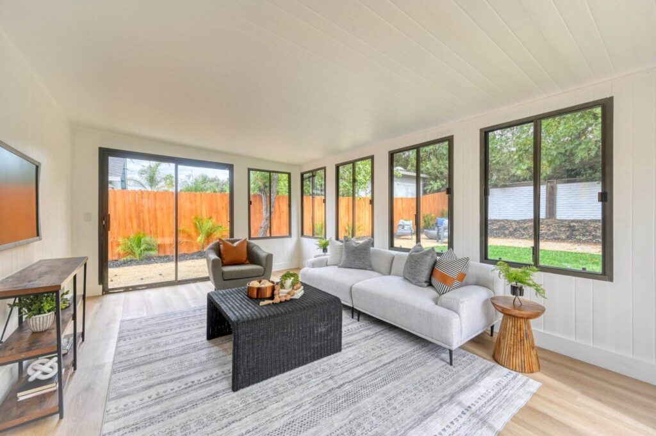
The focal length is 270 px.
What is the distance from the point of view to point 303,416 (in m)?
1.70

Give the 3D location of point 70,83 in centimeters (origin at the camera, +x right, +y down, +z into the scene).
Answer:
(-237, -124, 248)

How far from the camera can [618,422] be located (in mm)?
1693

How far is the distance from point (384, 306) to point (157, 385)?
205 centimetres

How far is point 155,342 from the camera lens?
2658 millimetres

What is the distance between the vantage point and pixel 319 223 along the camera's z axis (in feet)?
19.0

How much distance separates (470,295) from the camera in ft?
8.07

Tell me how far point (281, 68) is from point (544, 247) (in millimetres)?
3027

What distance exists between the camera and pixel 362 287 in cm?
310

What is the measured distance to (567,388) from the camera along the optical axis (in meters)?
2.02

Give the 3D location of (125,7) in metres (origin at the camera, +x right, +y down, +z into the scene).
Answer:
(-1.15, -1.20, 1.53)

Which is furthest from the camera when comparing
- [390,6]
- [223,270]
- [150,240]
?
[150,240]

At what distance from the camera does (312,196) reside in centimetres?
602

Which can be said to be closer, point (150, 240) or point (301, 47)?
point (301, 47)

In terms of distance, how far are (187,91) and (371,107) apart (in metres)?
1.88

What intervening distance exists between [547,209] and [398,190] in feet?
6.12

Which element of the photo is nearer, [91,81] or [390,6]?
[390,6]

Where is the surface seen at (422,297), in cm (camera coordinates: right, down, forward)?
(92, 77, 261)

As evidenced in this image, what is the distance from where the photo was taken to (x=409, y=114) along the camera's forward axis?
3201 millimetres

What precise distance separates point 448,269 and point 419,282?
0.37m

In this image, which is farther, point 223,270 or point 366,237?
point 366,237

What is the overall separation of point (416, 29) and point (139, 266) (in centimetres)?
502

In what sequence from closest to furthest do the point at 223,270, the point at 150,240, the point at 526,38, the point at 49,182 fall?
1. the point at 526,38
2. the point at 49,182
3. the point at 223,270
4. the point at 150,240
